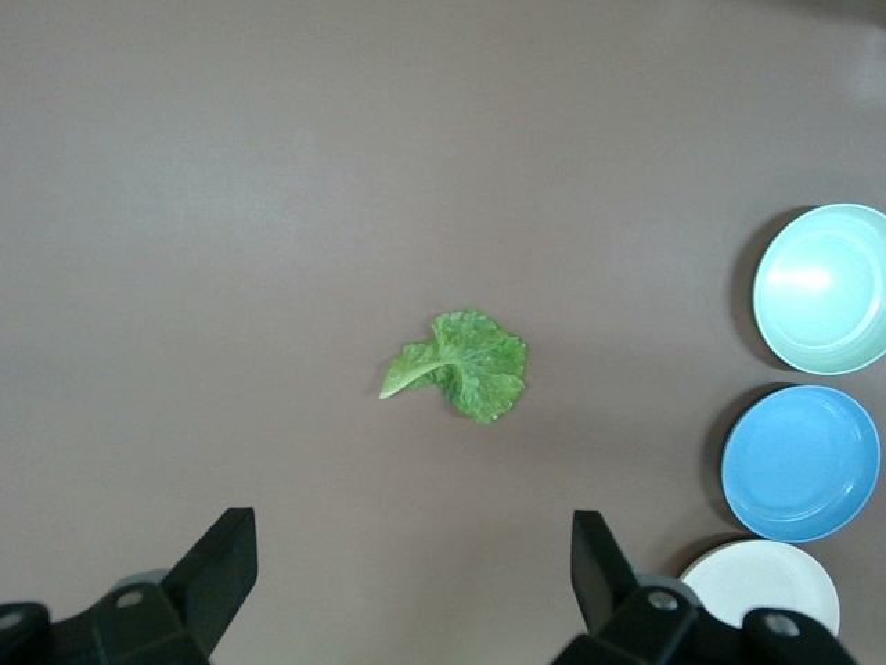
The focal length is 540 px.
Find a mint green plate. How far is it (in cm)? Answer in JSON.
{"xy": [820, 312], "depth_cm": 63.4}
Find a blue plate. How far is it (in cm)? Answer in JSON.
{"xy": [800, 457], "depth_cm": 66.0}
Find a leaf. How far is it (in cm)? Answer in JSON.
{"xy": [472, 359], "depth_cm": 61.4}
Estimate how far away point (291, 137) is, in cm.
58.2
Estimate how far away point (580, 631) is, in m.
0.681
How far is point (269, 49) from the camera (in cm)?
56.9
